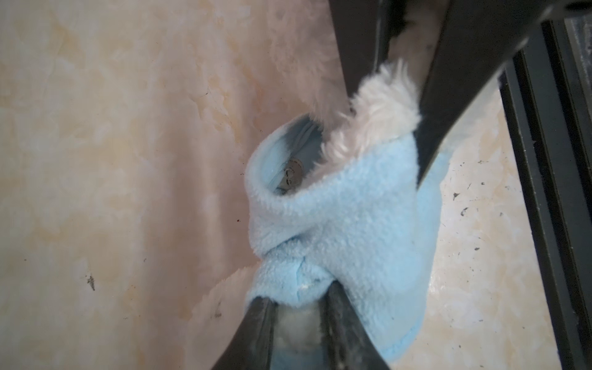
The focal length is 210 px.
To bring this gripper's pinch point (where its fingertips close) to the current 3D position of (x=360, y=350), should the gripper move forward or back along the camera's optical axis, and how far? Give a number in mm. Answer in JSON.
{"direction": "back", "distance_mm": 35}

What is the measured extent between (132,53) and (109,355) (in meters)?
0.28

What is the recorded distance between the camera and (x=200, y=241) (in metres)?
0.20

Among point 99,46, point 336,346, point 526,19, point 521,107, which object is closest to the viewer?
point 526,19

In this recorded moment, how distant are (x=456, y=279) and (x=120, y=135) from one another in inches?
13.66

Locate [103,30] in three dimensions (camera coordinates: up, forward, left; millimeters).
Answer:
(148, 226, 216)

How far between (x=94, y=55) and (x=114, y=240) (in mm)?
188

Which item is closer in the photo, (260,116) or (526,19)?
(526,19)

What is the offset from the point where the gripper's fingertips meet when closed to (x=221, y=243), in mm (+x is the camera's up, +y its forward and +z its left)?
(-9, 103, 74)

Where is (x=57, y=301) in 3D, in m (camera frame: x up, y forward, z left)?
(-0.117, 0.206, 0.241)

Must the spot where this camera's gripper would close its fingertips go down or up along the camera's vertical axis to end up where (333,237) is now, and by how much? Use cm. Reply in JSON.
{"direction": "up", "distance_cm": 3.1}

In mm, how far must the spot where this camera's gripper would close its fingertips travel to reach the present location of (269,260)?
23

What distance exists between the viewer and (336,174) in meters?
0.06

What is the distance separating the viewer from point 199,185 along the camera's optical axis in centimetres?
20.3

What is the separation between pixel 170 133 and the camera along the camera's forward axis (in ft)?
0.69

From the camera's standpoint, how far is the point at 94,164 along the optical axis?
0.704 feet

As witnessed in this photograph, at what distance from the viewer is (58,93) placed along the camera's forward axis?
0.737ft

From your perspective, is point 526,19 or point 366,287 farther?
point 366,287

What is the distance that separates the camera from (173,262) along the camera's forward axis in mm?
200

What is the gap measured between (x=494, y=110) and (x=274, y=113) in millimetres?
202

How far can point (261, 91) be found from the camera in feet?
0.68

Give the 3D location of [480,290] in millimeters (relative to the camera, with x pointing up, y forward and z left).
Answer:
(-92, 177, -155)

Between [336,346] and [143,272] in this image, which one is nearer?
[336,346]

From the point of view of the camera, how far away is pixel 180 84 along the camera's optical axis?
21.4cm

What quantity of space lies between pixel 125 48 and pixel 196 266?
22.8 centimetres

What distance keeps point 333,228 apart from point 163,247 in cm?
20.1

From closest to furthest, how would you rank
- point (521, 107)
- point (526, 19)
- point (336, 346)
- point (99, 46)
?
point (526, 19)
point (336, 346)
point (521, 107)
point (99, 46)
